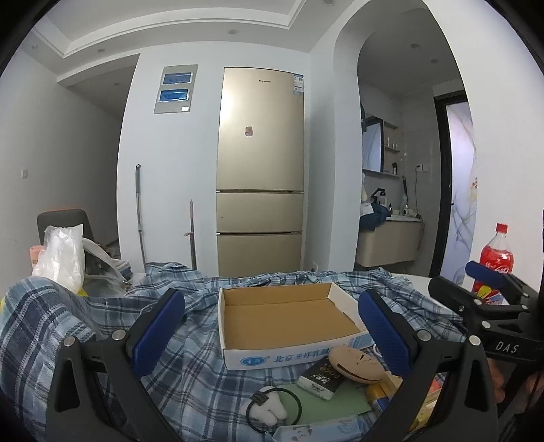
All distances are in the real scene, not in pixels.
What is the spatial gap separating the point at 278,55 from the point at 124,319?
2223 millimetres

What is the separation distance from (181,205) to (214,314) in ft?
4.617

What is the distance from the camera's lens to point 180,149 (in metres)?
1.485

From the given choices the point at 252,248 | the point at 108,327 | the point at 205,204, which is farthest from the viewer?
the point at 205,204

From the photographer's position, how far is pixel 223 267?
1.228 meters

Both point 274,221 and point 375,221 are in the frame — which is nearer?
point 274,221

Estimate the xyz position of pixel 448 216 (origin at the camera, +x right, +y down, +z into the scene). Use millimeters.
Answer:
(1699, -130, 1471)

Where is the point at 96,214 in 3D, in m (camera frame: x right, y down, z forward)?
(-2.704, -0.235, 2.377)

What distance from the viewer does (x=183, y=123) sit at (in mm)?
1449

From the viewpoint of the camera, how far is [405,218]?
61.63 inches

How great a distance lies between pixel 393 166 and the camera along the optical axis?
194.2 cm

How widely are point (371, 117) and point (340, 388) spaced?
2330 millimetres

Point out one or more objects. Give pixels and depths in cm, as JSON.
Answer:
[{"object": "small white plush charm", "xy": [269, 407], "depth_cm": 15.1}]

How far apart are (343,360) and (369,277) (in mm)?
330

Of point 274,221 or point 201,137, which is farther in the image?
point 201,137

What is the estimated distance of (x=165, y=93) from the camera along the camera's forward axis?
1.345 meters

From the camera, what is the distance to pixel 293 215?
1.264 meters

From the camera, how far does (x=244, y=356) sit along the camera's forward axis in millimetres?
217
